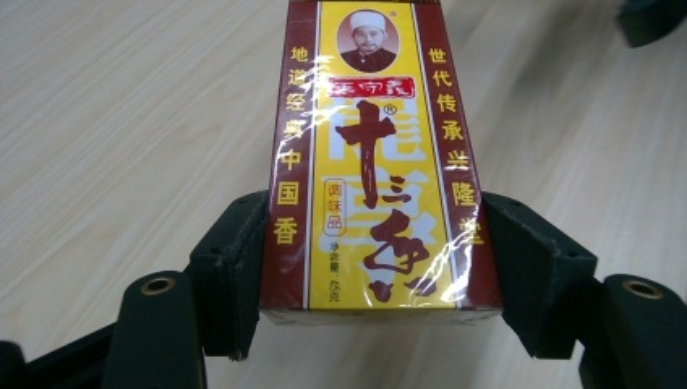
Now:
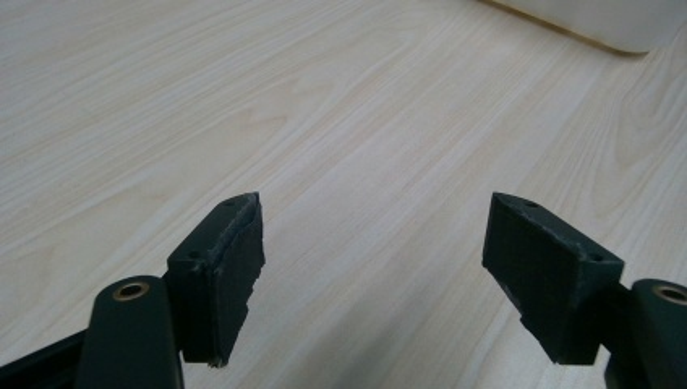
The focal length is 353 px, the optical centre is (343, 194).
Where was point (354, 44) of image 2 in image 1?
[279, 30]
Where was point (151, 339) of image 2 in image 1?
on the gripper
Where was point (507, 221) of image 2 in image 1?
on the gripper
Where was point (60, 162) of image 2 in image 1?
[10, 221]
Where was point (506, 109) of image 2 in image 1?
hidden
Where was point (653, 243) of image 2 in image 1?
[596, 179]
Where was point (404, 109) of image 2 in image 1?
hidden
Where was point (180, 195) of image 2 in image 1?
[130, 229]
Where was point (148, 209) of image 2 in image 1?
[101, 250]
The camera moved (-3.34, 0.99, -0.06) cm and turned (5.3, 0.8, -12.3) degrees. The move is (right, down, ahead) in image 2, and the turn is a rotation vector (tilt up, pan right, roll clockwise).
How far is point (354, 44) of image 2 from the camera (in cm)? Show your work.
Same point in image 1: (279, 30)
Lens distortion: small
With the camera's turn undone = (279, 30) rotated by (-5.3, -0.8, 12.3) degrees = (308, 58)
Parallax in x = 308 − 354 = -46 px
Pixels from centre = 308 − 343 = -35 px
Depth = (focal length × move right − pixels from centre × move ahead) ÷ parallax = (353 × (-3.34) − (-35) × (-0.06)) ÷ (-46) = (-1179.02 − 2.1) ÷ (-46) = -1181.12 ÷ (-46) = 25.7 cm
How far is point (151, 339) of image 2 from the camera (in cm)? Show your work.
Same point in image 1: it moves with the camera, so can't triangulate
Depth ≈ 5.5 cm
